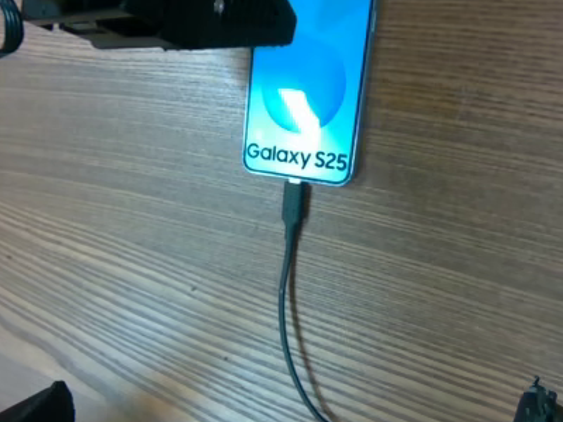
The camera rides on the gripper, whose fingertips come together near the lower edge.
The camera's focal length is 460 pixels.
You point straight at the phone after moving 0.007 metres to the right and 0.052 metres up.
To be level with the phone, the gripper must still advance 0.192 metres.
